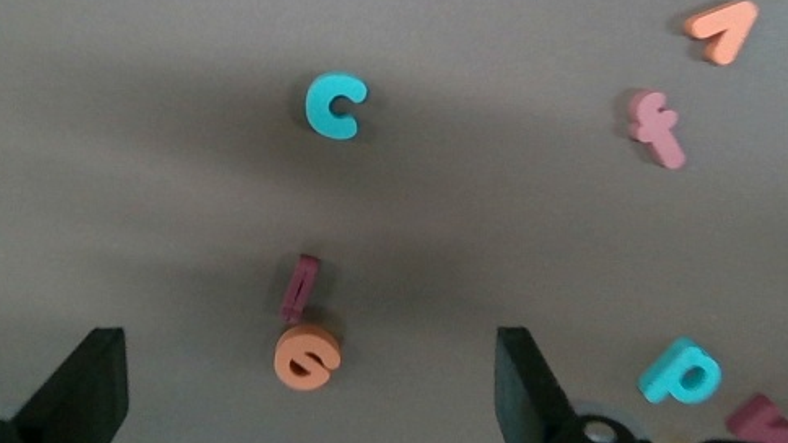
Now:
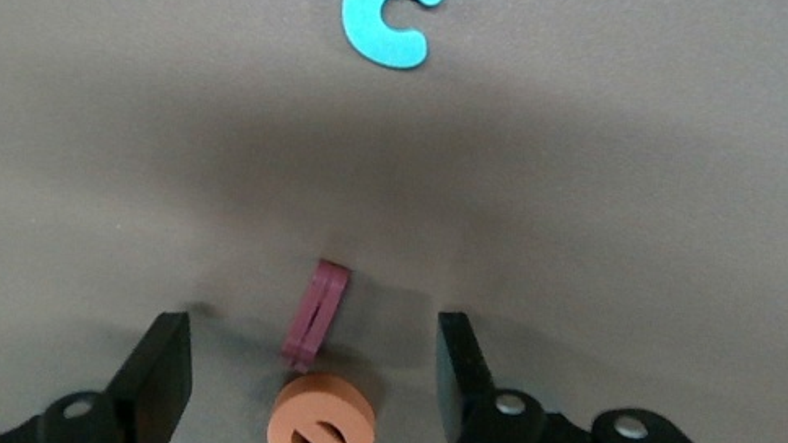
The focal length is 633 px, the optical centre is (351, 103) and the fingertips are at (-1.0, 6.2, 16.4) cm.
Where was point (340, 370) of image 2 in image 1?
[317, 320]
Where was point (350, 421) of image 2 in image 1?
[325, 350]
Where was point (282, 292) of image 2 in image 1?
[269, 253]
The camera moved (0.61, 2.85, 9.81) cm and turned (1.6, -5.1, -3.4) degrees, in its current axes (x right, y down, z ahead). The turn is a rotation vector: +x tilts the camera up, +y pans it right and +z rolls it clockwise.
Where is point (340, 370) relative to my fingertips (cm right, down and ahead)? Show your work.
Same point in image 1: (317, 320)
Lens distortion: small
Corrected for the turn = (317, 320) rotated by (-1.6, 5.1, 3.4) degrees = (360, 339)
Parallax in y = 339 − 370 = -31 px
Pixels from centre = 339 − 103 = 236 px
Depth = (focal length × move down − pixels from centre × move ahead) ÷ parallax = (633 × 2.85 − 236 × 9.81) ÷ (-31) = (1804.05 − 2315.16) ÷ (-31) = -511.11 ÷ (-31) = 16.5 cm
Right of the camera = (x − centre x) × depth ÷ focal length = (340 − 351) × 16.5 ÷ 633 = -0.3 cm
Down from the camera = (y − centre y) × depth ÷ focal length = (370 − 103) × 16.5 ÷ 633 = 7.0 cm
Offset = (right, down, depth) − fingertips = (-0.3, 7.0, 16.5) − (-1.0, 6.2, 16.4) = (0.7, 0.8, 0.1) cm
Between the fingers? yes
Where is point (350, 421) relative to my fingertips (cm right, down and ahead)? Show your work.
Same point in image 1: (325, 350)
Lens distortion: small
Corrected for the turn = (325, 350) rotated by (-1.6, 5.1, 3.4) degrees = (366, 370)
Parallax in y = 370 − 421 = -51 px
Pixels from centre = 370 − 103 = 267 px
Depth = (focal length × move down − pixels from centre × move ahead) ÷ parallax = (633 × 2.85 − 267 × 9.81) ÷ (-51) = (1804.05 − 2619.27) ÷ (-51) = -815.22 ÷ (-51) = 16.0 cm
Right of the camera = (x − centre x) × depth ÷ focal length = (350 − 351) × 16.0 ÷ 633 = 0.0 cm
Down from the camera = (y − centre y) × depth ÷ focal length = (421 − 103) × 16.0 ÷ 633 = 8.0 cm
Offset = (right, down, depth) − fingertips = (0.0, 8.0, 16.0) − (-1.0, 6.2, 16.4) = (1.0, 1.8, -0.4) cm
Between the fingers? no
